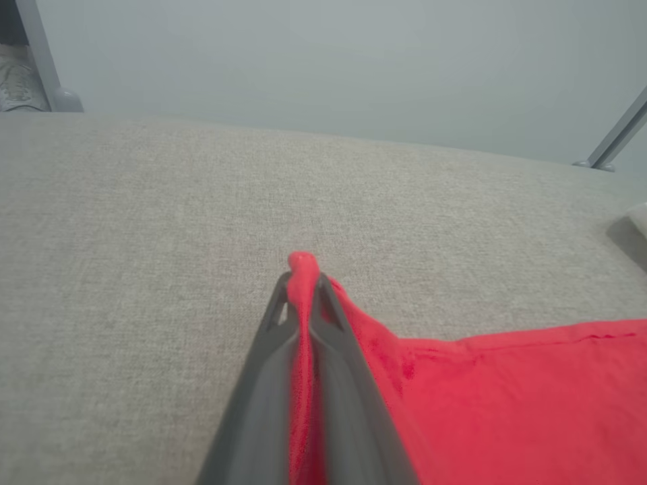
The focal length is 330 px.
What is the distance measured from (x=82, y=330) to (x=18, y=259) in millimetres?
51

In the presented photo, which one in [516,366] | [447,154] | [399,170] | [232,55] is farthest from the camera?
[232,55]

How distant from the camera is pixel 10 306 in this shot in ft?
0.375

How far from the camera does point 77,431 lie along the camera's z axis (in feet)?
0.296

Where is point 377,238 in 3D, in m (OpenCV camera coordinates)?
(0.029, -0.002, 0.176)

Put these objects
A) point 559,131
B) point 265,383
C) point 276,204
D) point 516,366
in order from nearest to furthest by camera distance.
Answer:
point 265,383
point 516,366
point 276,204
point 559,131

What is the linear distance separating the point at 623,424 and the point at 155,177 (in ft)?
0.797

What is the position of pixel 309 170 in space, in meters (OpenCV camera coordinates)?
(-0.009, -0.047, 0.221)

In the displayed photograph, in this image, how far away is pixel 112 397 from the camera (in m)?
0.099

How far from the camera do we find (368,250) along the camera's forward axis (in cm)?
16.8

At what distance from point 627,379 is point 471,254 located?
0.082m

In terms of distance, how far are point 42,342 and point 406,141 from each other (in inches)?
24.06

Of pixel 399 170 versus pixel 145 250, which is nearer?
pixel 145 250

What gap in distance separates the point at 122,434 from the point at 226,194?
12.5cm

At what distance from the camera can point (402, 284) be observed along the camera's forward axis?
15.5cm

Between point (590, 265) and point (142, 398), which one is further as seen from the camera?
point (590, 265)

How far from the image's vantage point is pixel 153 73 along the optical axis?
50.3 cm

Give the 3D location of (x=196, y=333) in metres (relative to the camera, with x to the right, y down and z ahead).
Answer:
(-0.047, 0.034, 0.119)

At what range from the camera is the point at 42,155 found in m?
0.189

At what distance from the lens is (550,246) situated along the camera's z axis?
7.83 inches

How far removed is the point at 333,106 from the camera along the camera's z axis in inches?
22.22

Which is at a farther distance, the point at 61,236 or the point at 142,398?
the point at 61,236

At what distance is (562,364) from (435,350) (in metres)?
0.055
